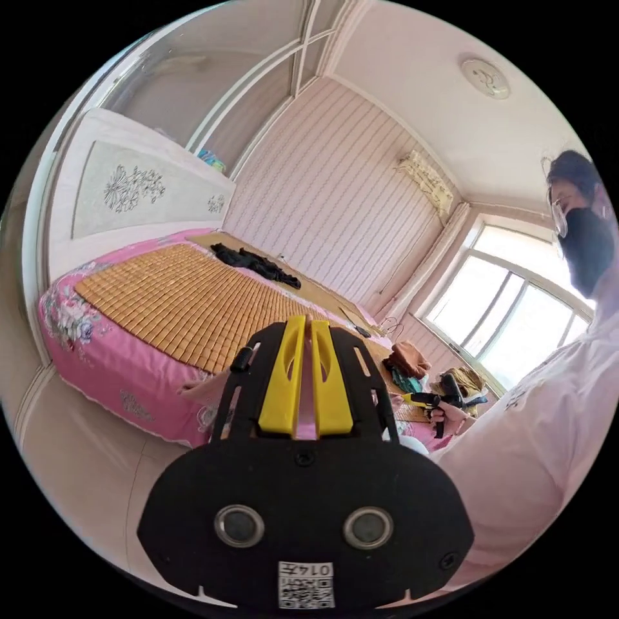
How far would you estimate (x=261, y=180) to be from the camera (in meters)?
1.79

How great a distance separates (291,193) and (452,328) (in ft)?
9.71

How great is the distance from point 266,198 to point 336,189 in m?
0.90

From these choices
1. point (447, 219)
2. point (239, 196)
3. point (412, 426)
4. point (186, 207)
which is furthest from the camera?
point (447, 219)

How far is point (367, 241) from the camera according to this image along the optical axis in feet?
7.88

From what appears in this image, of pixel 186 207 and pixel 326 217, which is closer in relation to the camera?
pixel 186 207

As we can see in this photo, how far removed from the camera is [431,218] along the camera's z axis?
93.53 inches

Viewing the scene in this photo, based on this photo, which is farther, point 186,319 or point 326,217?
point 326,217

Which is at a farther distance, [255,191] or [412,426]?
[255,191]

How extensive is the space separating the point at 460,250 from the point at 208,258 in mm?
3427

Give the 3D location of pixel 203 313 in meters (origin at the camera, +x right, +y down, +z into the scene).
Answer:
(-0.433, -0.006, 0.650)

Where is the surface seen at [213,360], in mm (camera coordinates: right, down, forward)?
(-308, 140, 508)

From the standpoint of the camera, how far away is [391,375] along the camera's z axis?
47.99 inches

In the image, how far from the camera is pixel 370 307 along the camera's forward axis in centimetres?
289.4

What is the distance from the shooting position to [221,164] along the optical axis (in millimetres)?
1306

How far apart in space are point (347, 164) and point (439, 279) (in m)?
2.18

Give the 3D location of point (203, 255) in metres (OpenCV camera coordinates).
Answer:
(-0.742, -0.406, 1.073)

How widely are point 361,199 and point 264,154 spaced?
1386 millimetres

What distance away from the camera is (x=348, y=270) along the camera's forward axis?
2.55 meters

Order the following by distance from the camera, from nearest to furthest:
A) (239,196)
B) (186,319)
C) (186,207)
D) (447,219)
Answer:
(186,319) → (186,207) → (239,196) → (447,219)

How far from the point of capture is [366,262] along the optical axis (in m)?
2.54

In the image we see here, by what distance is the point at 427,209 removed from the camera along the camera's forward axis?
228.6cm

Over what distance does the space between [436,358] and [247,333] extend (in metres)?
2.31
